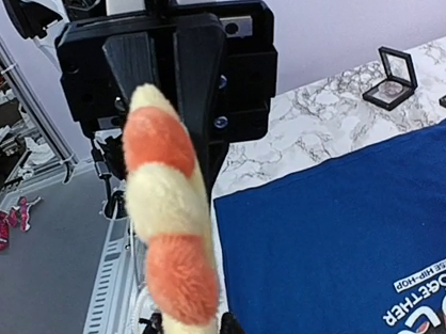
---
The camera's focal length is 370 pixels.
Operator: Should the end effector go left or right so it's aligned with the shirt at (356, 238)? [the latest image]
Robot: right
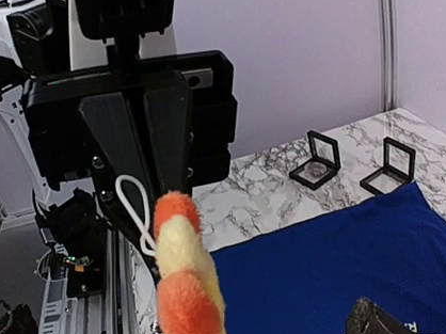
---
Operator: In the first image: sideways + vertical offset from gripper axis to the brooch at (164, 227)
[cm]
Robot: 0.5 centimetres to the left; 4.7 centimetres up
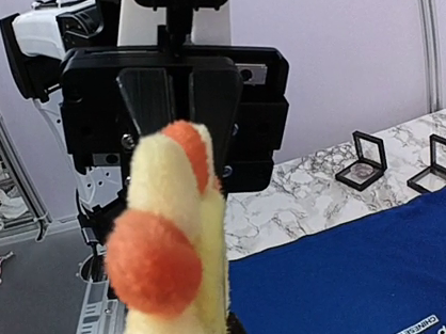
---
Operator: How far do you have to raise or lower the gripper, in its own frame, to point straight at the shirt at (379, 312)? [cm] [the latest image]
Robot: 25.8 centimetres down
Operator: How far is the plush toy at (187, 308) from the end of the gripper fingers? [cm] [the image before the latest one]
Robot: ~3.9 centimetres
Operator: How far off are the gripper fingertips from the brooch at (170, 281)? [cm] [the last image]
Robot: ~5.8 centimetres
